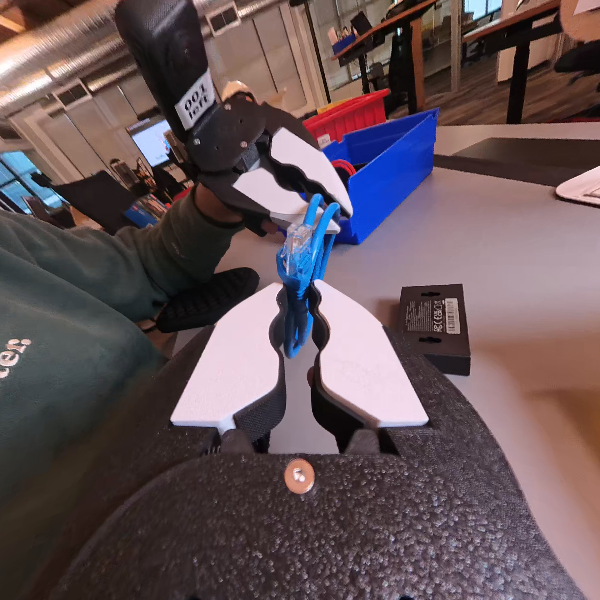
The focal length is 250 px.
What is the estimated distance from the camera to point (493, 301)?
0.762 ft

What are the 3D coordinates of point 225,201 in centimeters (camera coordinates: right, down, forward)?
(-6.0, -8.0, 20.4)

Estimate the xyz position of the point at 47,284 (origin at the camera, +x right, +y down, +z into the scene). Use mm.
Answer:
(-265, -16, 264)

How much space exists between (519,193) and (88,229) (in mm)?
615

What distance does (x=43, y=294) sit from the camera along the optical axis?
0.257 metres

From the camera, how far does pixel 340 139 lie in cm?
79.9

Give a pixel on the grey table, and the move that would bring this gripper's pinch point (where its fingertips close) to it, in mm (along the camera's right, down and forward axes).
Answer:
(487, 234), offset (227, -71, 161)

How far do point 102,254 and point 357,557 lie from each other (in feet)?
1.451

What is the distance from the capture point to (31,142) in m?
4.885

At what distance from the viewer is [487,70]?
471.3cm

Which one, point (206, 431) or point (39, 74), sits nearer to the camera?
point (206, 431)

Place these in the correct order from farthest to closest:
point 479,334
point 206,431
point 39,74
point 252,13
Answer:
1. point 252,13
2. point 39,74
3. point 479,334
4. point 206,431

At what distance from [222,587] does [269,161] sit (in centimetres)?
25.2

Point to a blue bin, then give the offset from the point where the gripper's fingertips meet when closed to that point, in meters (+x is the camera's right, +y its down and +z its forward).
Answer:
(390, 168), offset (0.138, -0.192, 0.240)

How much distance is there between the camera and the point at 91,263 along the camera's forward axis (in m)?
0.341

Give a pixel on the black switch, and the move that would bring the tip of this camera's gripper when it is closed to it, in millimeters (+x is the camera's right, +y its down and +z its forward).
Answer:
[434,328], offset (111, 31, 61)

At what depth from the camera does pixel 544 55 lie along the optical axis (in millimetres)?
3576

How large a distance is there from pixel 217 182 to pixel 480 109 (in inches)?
178.41

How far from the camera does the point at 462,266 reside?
0.917 feet

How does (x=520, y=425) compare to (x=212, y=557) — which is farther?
(x=520, y=425)
